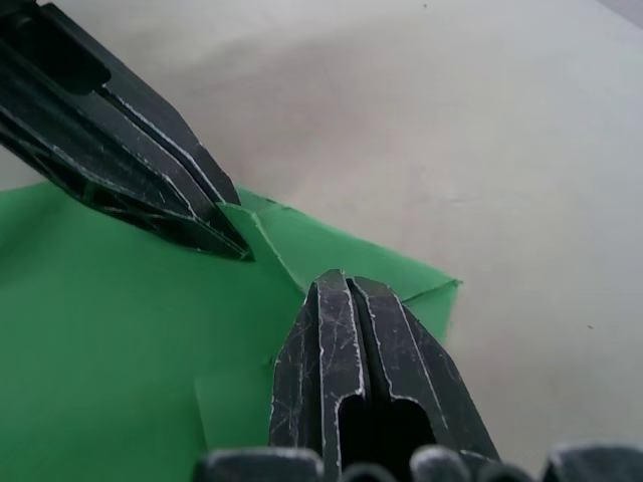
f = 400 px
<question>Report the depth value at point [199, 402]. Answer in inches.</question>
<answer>3.5 in</answer>
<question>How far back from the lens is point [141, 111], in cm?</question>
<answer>10.0 cm</answer>
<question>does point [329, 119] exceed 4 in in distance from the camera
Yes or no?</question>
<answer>yes</answer>
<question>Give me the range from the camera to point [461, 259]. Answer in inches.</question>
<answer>4.6 in</answer>
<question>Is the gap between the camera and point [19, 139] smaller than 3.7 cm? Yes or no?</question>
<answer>no</answer>
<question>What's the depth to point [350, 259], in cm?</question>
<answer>11.1 cm</answer>
